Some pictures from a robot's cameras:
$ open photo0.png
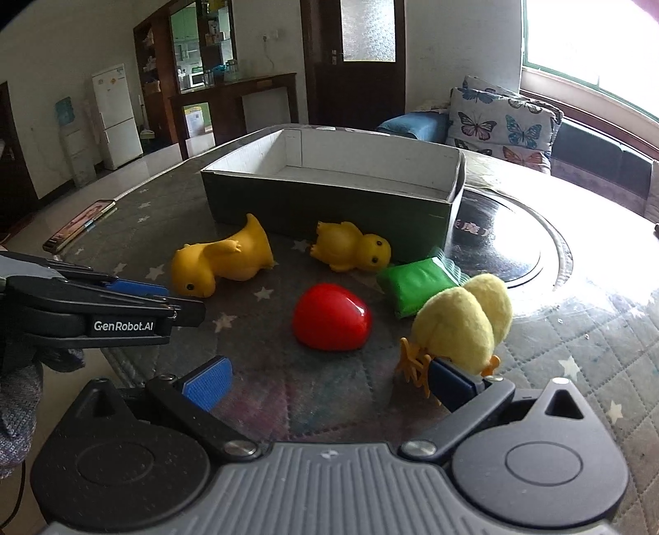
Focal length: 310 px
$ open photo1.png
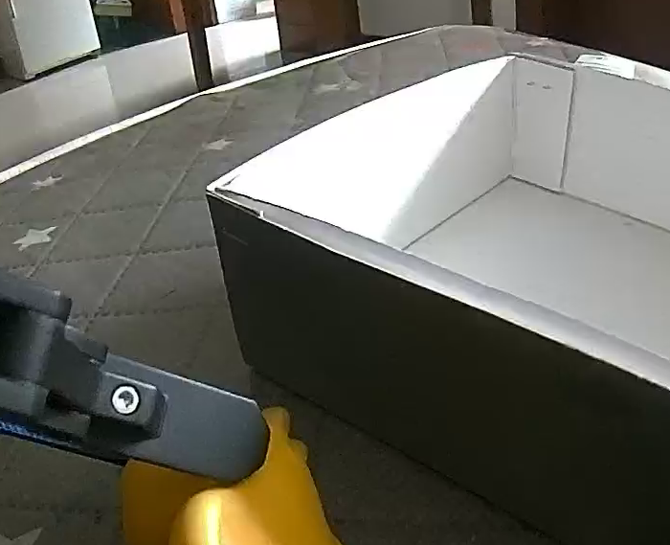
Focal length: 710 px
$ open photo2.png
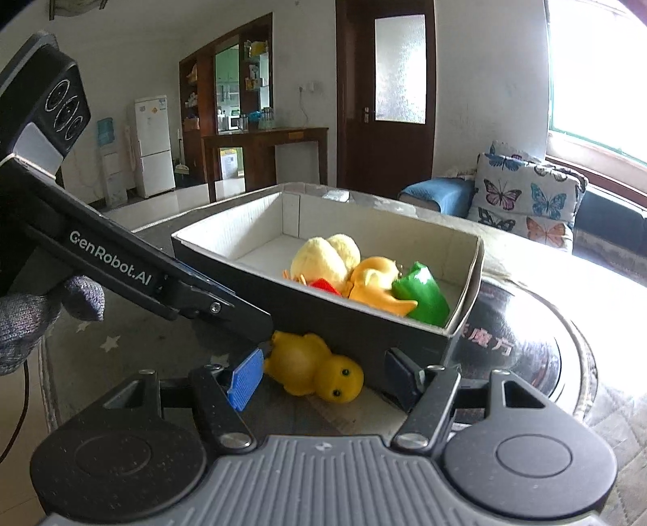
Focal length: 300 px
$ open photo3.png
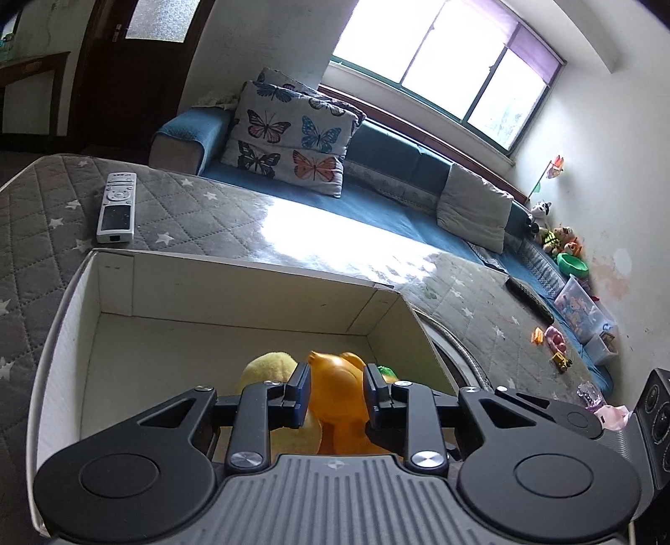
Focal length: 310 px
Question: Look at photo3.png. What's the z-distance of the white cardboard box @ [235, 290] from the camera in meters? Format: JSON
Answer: {"result_m": 0.23}

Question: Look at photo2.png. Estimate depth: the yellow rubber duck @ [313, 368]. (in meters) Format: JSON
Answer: {"result_m": 0.20}

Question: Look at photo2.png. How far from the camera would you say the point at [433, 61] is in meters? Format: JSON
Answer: {"result_m": 1.58}

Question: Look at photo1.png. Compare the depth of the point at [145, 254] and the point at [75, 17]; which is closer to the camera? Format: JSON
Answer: {"result": "point at [145, 254]"}

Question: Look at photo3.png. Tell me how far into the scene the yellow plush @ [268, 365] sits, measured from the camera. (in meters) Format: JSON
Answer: {"result_m": 0.18}

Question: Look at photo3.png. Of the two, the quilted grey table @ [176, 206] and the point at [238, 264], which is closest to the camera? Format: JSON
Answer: {"result": "point at [238, 264]"}

